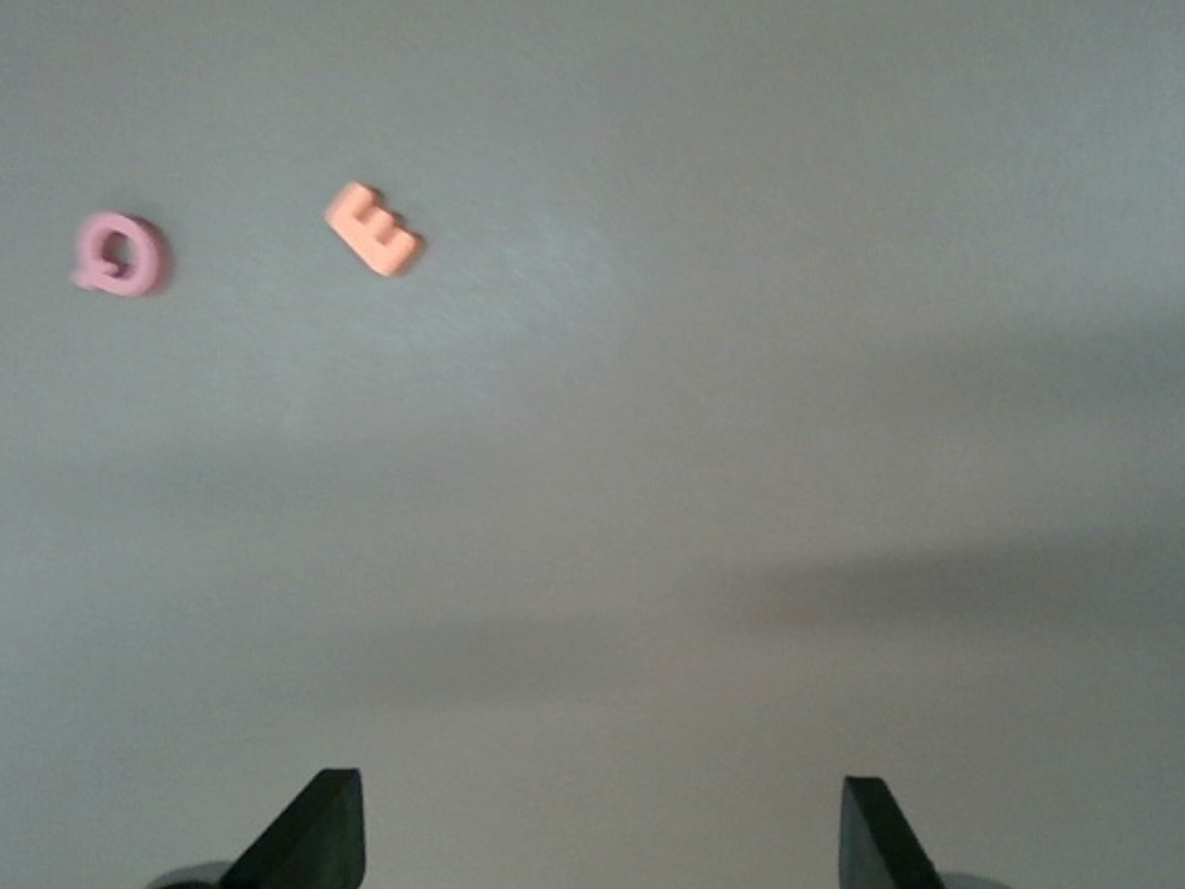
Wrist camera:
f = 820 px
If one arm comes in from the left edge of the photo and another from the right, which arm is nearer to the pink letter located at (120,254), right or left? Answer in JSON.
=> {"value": "left"}
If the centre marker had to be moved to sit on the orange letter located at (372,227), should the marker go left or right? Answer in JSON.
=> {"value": "left"}
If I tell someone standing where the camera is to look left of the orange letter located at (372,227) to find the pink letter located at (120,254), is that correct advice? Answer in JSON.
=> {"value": "yes"}
